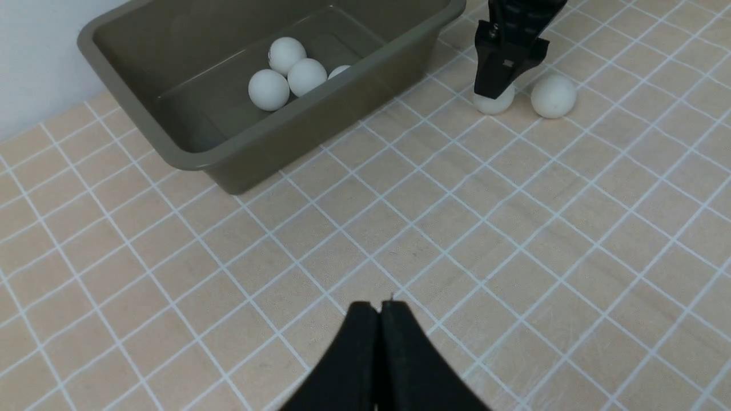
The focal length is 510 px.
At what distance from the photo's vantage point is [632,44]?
0.55 metres

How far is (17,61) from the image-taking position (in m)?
0.50

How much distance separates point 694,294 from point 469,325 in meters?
0.17

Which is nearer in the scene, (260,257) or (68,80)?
(260,257)

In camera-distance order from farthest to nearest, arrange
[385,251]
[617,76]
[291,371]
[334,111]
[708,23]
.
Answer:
1. [708,23]
2. [617,76]
3. [334,111]
4. [385,251]
5. [291,371]

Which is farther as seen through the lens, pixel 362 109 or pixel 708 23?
pixel 708 23

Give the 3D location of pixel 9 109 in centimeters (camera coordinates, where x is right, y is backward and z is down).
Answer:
(-36.1, -52.2, -10.4)

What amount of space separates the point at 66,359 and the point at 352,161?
0.28 metres

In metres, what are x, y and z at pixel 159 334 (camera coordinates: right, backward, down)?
(-0.162, -0.401, 0.094)

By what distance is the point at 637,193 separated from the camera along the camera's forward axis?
44.8 cm

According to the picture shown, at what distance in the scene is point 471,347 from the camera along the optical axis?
381 mm

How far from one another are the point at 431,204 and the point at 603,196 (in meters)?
0.15

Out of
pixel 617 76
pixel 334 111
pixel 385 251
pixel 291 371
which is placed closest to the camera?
pixel 291 371

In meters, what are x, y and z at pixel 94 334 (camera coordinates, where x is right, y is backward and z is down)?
(-0.213, -0.404, 0.095)

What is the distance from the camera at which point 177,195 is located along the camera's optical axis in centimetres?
47.6

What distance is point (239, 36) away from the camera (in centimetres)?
56.7

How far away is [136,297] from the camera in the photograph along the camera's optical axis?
42.0 cm

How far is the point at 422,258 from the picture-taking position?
42.4 centimetres

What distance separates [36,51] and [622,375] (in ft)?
1.91

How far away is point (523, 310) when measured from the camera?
0.40m

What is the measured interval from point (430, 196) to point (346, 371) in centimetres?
38.1

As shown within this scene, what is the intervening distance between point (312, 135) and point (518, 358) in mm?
256

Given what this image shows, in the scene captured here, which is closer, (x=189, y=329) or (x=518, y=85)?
(x=189, y=329)
